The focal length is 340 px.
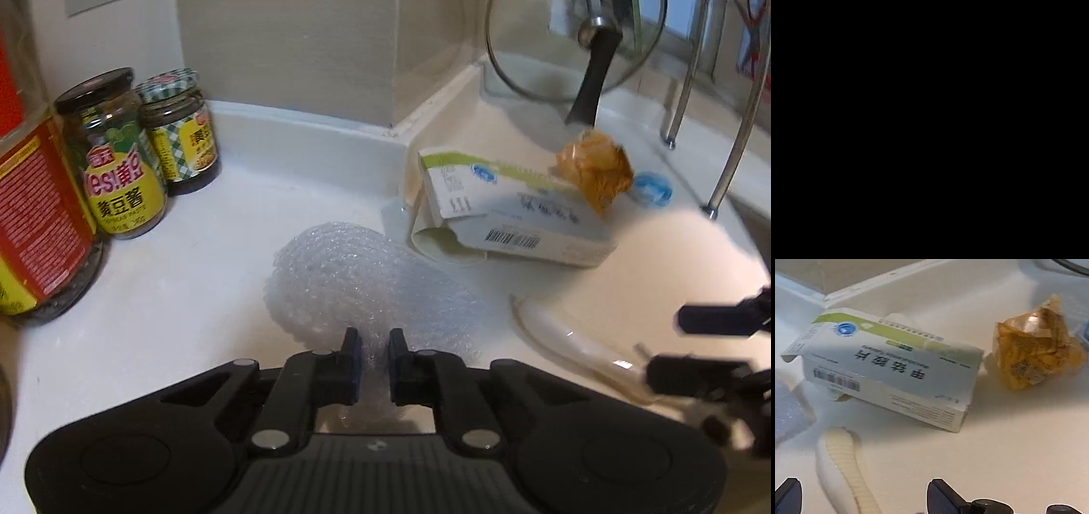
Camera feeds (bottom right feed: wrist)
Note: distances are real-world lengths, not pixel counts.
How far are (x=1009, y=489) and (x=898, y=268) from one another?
0.259 metres

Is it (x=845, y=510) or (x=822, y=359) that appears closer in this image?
(x=845, y=510)

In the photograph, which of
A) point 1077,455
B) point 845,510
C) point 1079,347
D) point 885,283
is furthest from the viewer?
point 885,283

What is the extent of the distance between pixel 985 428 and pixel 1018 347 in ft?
0.225

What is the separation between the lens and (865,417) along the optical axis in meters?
0.261

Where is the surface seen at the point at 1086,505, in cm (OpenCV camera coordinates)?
(9.8, 6.9, 19.1)

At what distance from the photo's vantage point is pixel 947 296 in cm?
40.8

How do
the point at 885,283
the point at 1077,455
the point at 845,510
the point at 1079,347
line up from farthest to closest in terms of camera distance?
1. the point at 885,283
2. the point at 1079,347
3. the point at 1077,455
4. the point at 845,510

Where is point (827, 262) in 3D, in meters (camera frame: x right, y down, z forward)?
(-0.093, -0.117, 0.302)

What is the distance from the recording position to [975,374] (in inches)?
9.99

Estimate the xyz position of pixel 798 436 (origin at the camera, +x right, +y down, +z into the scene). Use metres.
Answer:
(-0.100, 0.038, 0.248)

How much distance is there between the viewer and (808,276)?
12.77 inches

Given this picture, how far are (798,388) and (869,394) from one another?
3.61 inches

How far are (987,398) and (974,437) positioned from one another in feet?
0.144

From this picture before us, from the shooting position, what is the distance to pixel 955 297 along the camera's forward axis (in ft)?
1.371

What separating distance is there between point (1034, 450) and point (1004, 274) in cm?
31.4

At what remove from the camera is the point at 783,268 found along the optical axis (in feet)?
1.219

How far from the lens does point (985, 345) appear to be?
1.111 ft

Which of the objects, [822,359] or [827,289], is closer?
[822,359]

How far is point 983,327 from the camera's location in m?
0.366

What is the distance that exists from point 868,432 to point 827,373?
0.052 meters

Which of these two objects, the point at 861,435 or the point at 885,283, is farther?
the point at 885,283

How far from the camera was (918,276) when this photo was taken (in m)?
0.366
